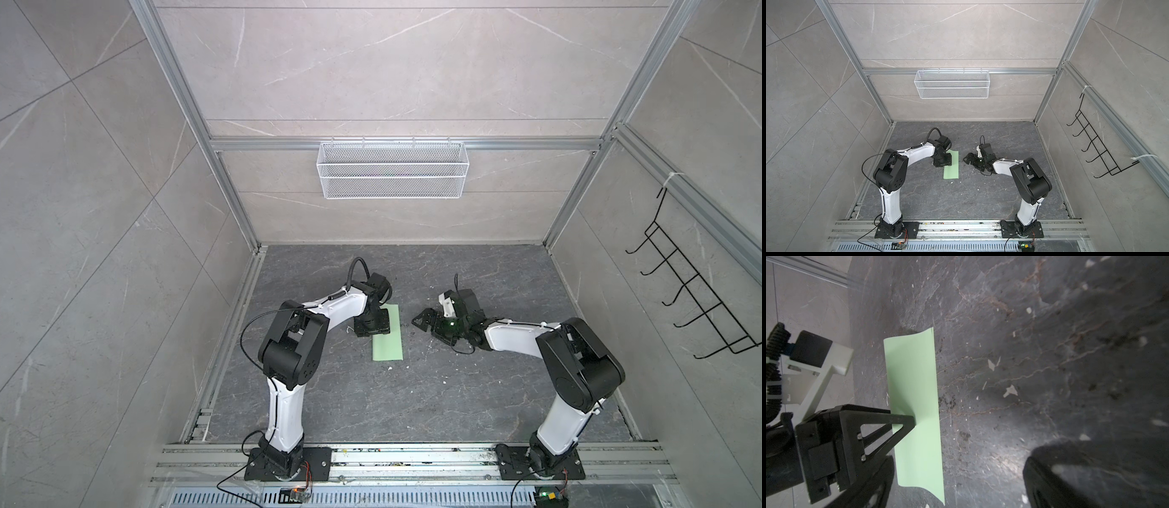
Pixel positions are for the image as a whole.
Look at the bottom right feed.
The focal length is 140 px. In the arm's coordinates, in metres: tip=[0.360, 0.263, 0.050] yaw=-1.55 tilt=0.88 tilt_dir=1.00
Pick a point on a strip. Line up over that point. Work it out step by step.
Strip: pixel (916, 386)
Going straight down, the gripper lands at: (988, 444)
Error right in the image ≈ -0.111 m
Error up in the image ≈ 0.042 m
Image right, in the arm's axes = (cos(yaw), sin(yaw)) = (cos(-1.55), sin(-1.55)) = (0.021, -1.000)
Image up, in the arm's axes = (-sin(yaw), cos(yaw)) = (1.000, 0.021)
Move = error right · image right + error up · image up = -0.111 · (0.021, -1.000) + 0.042 · (1.000, 0.021) = (0.040, 0.112) m
New position = tip + move = (0.360, 0.263) + (0.040, 0.112) = (0.400, 0.375) m
Length of the move = √(0.040² + 0.112²) = 0.119 m
Lined up before moving (within 0.02 m)? 0.119 ≥ 0.02, so no
